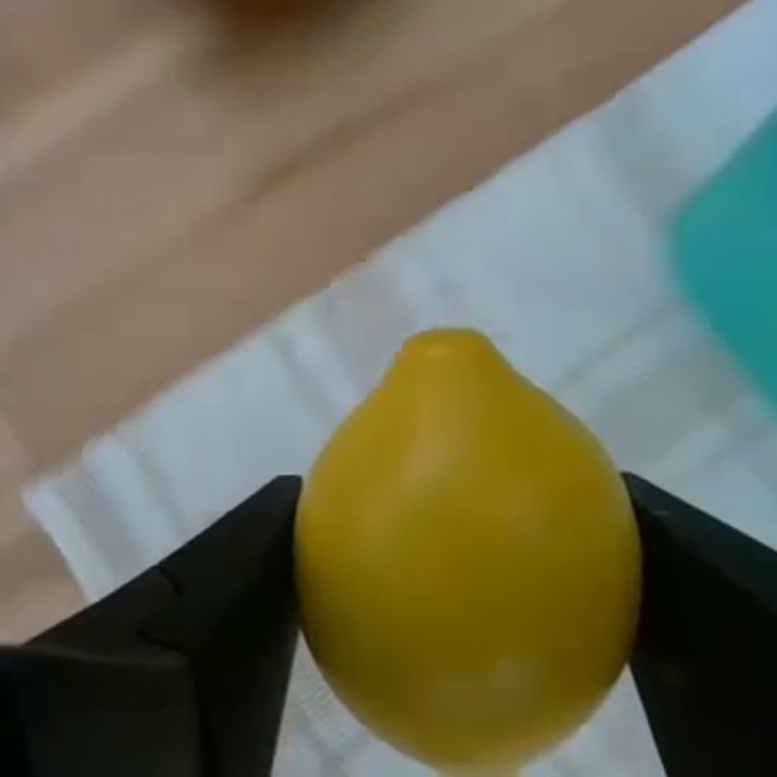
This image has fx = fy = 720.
Width-wise, the round yellow toy lemon comes in at 4.1 centimeters.
